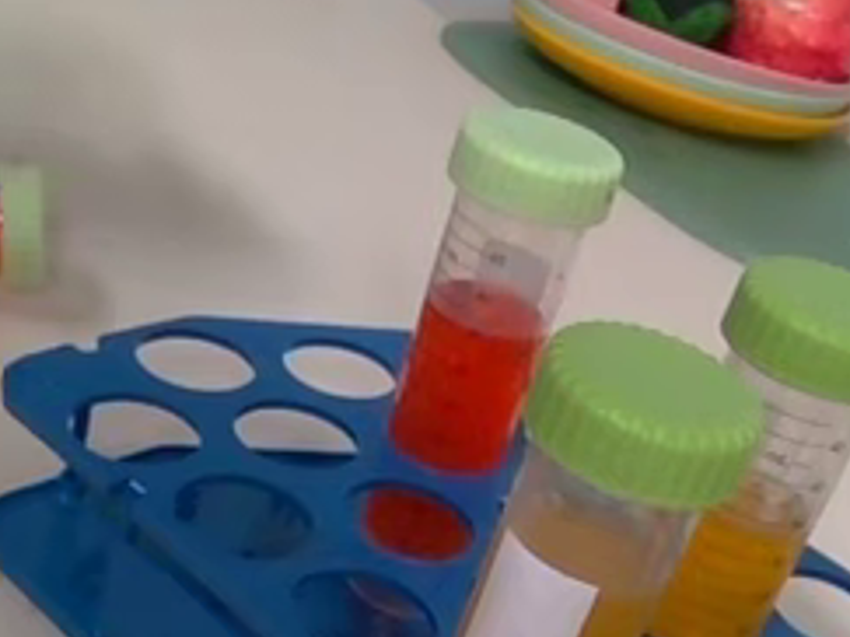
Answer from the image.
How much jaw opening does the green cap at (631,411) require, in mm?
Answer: 34
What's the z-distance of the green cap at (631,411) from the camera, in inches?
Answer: 8.0
